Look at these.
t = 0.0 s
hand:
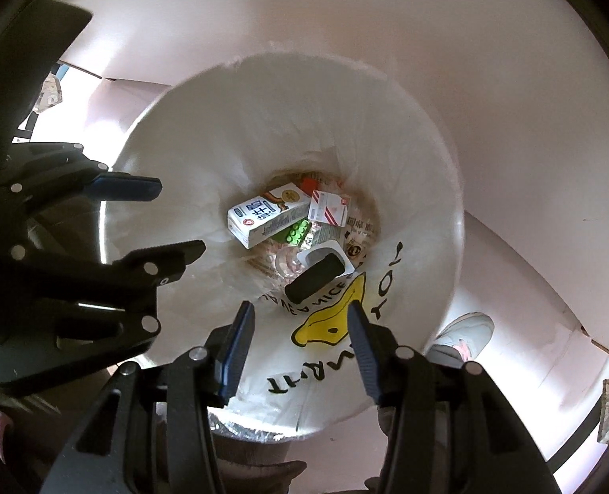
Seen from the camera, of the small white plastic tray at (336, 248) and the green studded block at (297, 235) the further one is the green studded block.
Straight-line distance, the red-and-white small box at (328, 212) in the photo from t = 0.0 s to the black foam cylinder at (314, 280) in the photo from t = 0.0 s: 98mm.
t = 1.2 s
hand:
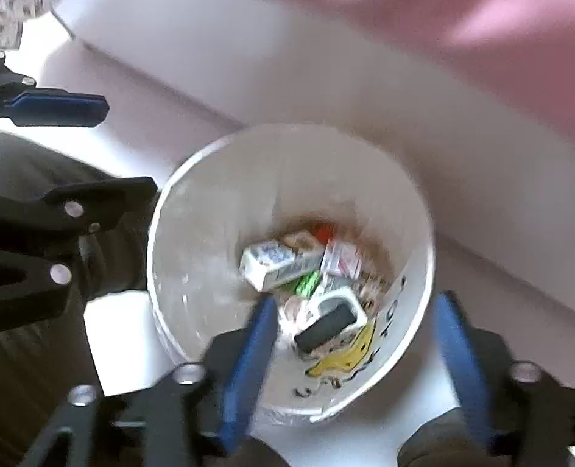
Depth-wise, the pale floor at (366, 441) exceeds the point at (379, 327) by 134mm.
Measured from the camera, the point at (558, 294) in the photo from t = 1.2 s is 430mm away.
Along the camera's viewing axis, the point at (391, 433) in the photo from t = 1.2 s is 501mm out.
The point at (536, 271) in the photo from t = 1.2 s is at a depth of 423mm.
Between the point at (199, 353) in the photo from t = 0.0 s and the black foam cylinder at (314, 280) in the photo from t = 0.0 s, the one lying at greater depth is the black foam cylinder at (314, 280) in the photo from t = 0.0 s.
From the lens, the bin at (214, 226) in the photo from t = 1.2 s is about 418mm away.
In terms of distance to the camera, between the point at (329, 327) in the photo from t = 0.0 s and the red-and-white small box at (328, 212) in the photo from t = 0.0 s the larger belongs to the red-and-white small box at (328, 212) in the photo from t = 0.0 s.
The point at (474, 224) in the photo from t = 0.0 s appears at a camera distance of 330mm.
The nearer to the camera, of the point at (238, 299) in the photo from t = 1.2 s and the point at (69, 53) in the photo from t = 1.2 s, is the point at (238, 299) in the photo from t = 1.2 s.
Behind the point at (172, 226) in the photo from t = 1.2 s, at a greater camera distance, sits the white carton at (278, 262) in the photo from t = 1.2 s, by 144mm.
